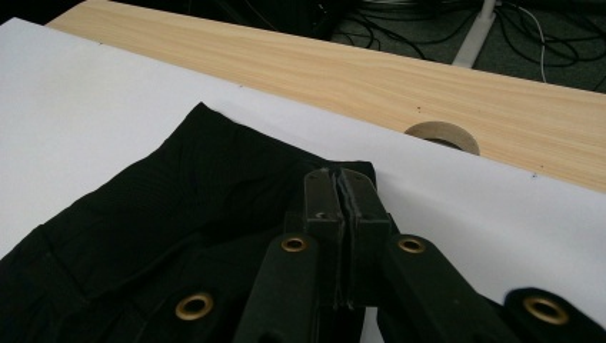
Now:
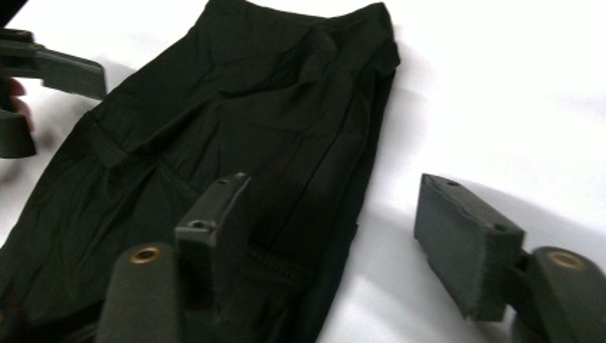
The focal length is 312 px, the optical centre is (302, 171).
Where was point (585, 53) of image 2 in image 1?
[535, 240]
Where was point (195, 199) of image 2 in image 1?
out of view
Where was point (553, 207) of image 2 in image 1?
out of view
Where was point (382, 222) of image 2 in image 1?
out of view
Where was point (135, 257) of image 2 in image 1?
on the gripper
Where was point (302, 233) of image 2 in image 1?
out of view
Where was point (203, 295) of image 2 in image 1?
on the gripper
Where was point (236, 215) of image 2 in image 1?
on the gripper
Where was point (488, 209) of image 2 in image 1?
on the gripper
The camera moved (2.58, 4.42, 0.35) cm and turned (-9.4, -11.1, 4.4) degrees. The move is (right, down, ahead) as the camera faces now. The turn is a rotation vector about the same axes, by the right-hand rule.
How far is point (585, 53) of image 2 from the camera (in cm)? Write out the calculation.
Match in image 1: (535, 240)
Lens distortion: small
Corrected for the turn = (535, 240) rotated by (9.4, 11.1, -4.4) degrees = (644, 172)
Disparity in y = 172 − 53 = 119 px
Pixels from centre = 172 − 171 = 1 px
Depth = (focal length × move down − pixels from centre × move ahead) / disparity = (312 × 4.42 − 1 × 0.35) / 119 = (1379.04 − 0.35) / 119 = 1378.69 / 119 = 11.6 cm
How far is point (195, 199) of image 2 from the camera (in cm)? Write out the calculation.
Match in image 1: out of view, so can't triangulate
Depth ≈ 12.5 cm
